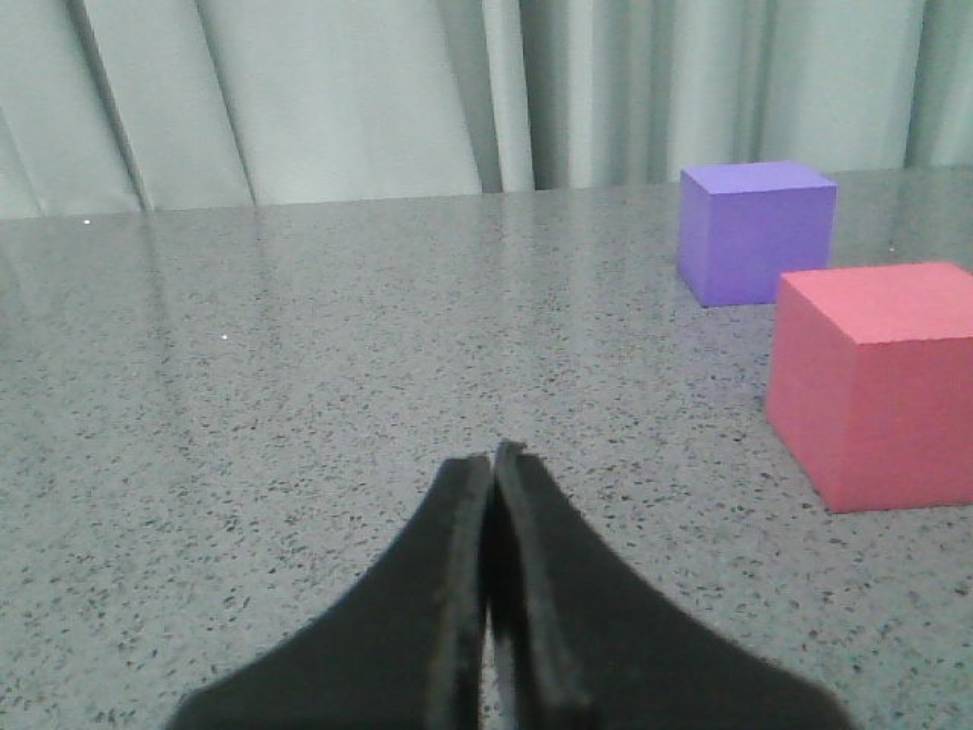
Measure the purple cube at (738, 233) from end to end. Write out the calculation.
Actual span ≈ 7.8 cm
Edges: (680, 233), (830, 233)
Span in pixels = 830 − 680 = 150 px
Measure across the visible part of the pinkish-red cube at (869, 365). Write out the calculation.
Actual span ≈ 8.1 cm
Edges: (869, 266), (869, 508)
Span in pixels = 508 − 266 = 242 px
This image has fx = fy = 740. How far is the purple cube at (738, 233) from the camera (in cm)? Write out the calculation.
Distance from the camera = focal length × actual span / span in pixels = 740 × 7.8 / 150 = 38.5 cm
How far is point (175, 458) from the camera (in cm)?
28.5
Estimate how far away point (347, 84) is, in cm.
60.2
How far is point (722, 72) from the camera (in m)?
0.599
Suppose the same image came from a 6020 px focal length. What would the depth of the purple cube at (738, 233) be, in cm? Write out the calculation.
Distance from the camera = focal length × actual span / span in pixels = 6020 × 7.8 / 150 = 313.0 cm
